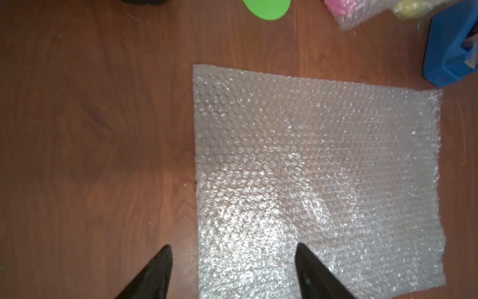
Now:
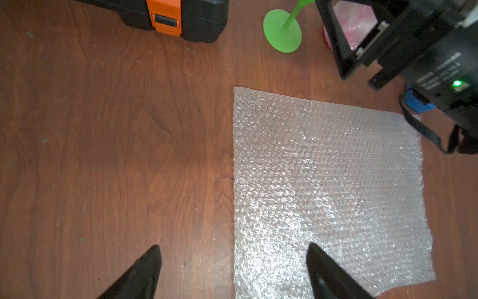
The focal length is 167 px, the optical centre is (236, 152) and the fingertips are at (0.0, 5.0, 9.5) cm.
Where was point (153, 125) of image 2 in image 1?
[86, 121]
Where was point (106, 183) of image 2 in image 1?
[29, 198]
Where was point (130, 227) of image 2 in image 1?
[65, 249]
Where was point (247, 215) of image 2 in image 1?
[216, 227]
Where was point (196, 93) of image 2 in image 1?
[143, 75]
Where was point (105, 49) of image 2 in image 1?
[12, 20]
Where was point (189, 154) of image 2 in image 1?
[138, 155]
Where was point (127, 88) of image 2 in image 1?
[47, 72]
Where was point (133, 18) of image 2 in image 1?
out of view
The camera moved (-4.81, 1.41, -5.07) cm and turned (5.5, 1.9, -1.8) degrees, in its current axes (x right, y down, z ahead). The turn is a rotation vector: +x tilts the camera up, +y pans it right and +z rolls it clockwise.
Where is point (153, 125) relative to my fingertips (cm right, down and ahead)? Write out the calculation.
Match in image 1: (86, 121)
Lens distortion: small
With the camera's turn undone = (86, 121) rotated by (-5.5, -1.9, 1.8) degrees = (79, 132)
Shift in x = 79 − 153 = -74 px
Pixels from centre = 79 − 236 = -157 px
Depth = (focal length × move right − pixels from centre × move ahead) ÷ shift = (167 × (-4.81) − (-157) × (-5.07)) ÷ (-74) = (-803.27 − 795.99) ÷ (-74) = -1599.26 ÷ (-74) = 21.6 cm
Right of the camera ≈ -10.7 cm
Down from the camera ≈ -3.3 cm
From the fingertips = (right, down, depth) − fingertips = (-10.7, -3.3, 21.6) − (0.0, 5.0, 9.5) = (-10.7, -8.3, 12.1) cm
Between the fingers? no
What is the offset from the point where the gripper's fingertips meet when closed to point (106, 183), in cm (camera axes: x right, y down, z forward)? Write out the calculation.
Match in image 1: (29, 198)
Lens distortion: small
With the camera's turn undone = (29, 198) rotated by (-5.5, -1.9, 1.8) degrees = (6, 211)
Shift in x = 6 − 106 = -100 px
Pixels from centre = 6 − 236 = -230 px
Depth = (focal length × move right − pixels from centre × move ahead) ÷ shift = (167 × (-4.81) − (-230) × (-5.07)) ÷ (-100) = (-803.27 − 1166.1) ÷ (-100) = -1969.37 ÷ (-100) = 19.7 cm
Right of the camera ≈ -15.3 cm
Down from the camera ≈ 3.5 cm
From the fingertips = (right, down, depth) − fingertips = (-15.3, 3.5, 19.7) − (0.0, 5.0, 9.5) = (-15.3, -1.5, 10.2) cm
Between the fingers? no
